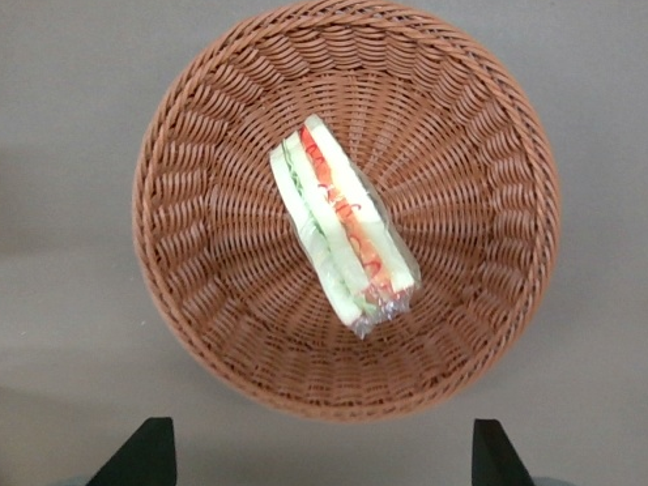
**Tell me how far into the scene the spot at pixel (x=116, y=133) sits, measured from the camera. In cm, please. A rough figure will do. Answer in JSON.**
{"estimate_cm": 41}

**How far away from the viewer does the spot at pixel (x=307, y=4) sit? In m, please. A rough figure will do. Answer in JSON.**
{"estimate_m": 0.32}

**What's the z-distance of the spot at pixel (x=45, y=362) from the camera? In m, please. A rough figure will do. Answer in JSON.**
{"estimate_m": 0.45}

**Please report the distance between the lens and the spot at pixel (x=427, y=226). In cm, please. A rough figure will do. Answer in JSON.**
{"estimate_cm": 38}

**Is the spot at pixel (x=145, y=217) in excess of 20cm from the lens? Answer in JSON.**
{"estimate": true}

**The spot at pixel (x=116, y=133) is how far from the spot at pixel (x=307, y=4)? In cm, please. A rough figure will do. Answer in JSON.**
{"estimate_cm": 18}

